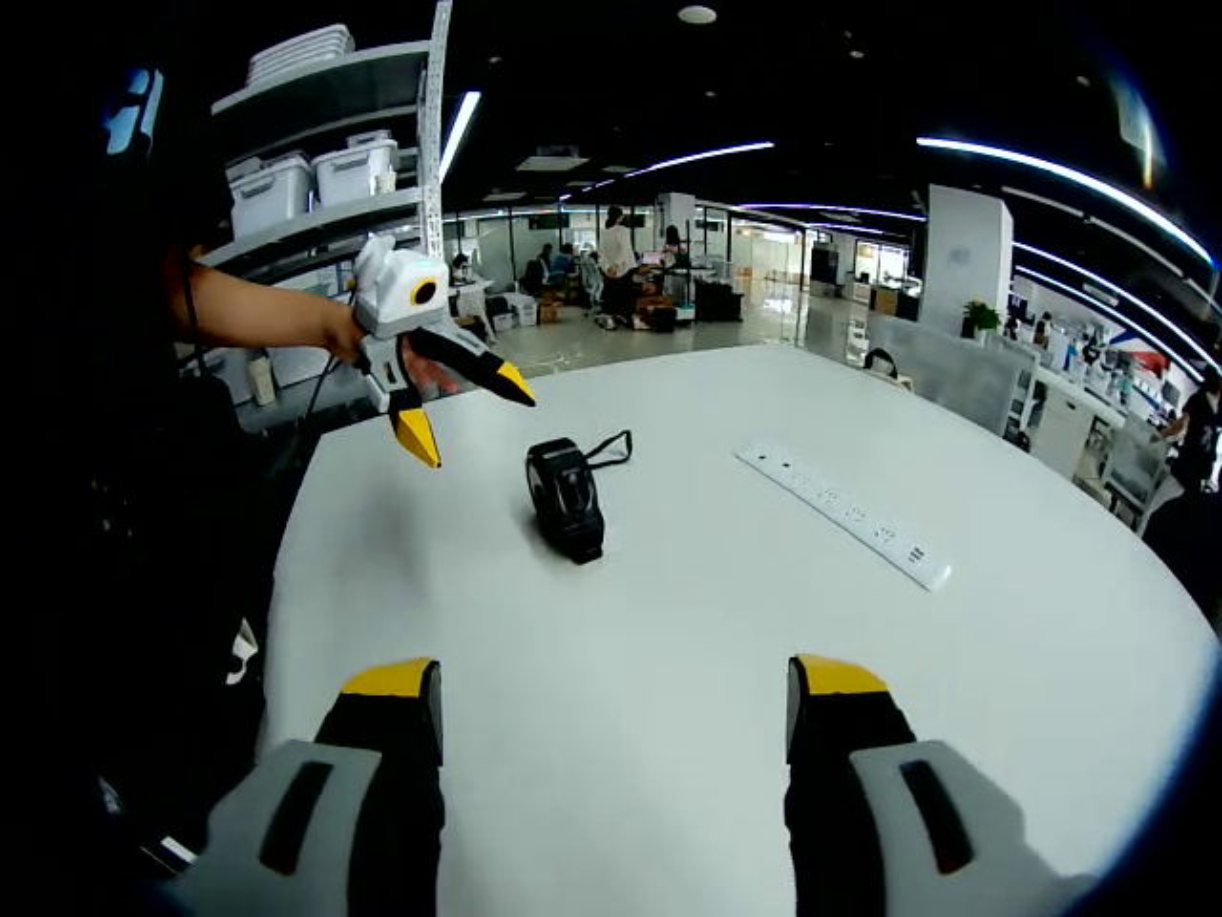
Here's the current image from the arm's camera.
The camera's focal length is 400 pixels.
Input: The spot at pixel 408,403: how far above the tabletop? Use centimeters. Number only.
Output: 14.2
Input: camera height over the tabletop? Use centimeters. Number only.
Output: 24.3
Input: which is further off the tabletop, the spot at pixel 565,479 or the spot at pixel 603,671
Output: spot at pixel 565,479
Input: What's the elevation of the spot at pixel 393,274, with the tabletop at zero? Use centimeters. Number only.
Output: 24.7
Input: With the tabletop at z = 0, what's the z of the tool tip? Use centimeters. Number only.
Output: 12.5
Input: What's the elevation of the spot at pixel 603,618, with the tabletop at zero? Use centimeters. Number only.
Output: 0.0
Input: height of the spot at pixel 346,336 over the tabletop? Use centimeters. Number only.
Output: 20.1
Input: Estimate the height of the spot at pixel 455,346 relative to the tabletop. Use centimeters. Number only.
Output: 17.1
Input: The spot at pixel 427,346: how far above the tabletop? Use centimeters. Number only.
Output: 17.4
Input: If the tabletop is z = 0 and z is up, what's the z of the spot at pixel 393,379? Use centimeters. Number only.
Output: 16.1
